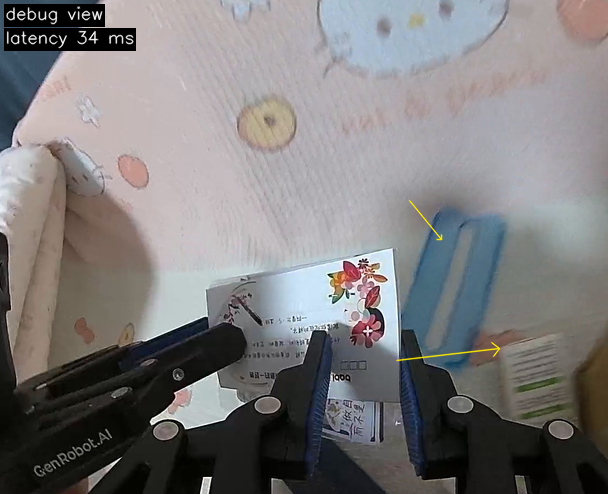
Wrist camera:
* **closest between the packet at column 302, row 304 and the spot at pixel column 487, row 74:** The packet at column 302, row 304
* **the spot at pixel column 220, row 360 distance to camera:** 16.1 centimetres
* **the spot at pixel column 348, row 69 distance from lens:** 28.8 centimetres
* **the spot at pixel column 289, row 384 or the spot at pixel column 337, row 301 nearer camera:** The spot at pixel column 289, row 384
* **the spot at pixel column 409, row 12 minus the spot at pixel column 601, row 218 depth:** 4.5 centimetres
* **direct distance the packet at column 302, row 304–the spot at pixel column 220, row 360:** 5.4 centimetres
